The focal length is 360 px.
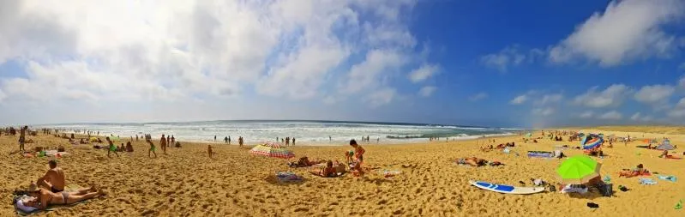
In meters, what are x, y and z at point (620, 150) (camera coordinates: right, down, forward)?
(19.09, 2.89, 25.08)

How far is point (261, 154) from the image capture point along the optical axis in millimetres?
20656

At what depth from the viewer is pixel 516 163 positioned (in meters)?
17.5

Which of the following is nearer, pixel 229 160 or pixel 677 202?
pixel 677 202

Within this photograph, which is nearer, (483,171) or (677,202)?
(677,202)

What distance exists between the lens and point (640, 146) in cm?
2838

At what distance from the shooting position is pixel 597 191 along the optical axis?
1076 cm

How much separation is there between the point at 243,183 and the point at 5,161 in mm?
10144

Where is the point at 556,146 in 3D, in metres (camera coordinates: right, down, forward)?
(17.98, 3.17, 30.62)

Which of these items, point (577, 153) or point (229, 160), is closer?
point (229, 160)

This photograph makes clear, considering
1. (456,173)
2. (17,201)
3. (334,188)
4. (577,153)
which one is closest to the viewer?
(17,201)

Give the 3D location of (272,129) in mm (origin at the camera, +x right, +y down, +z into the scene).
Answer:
(-15001, 4573, 77875)

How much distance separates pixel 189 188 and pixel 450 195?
7.95m

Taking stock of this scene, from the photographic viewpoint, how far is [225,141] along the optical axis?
42.3 meters

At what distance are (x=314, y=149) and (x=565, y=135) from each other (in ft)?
127

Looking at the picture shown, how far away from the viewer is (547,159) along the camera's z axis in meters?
19.3

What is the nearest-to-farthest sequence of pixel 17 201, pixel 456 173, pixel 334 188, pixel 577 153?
pixel 17 201 → pixel 334 188 → pixel 456 173 → pixel 577 153

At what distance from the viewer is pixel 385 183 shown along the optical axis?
1217cm

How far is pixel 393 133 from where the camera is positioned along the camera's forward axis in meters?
71.3

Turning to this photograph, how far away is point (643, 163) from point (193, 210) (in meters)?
20.3

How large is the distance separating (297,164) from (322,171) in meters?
3.10

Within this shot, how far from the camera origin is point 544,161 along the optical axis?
60.4 ft

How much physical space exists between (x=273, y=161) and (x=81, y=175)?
805 centimetres
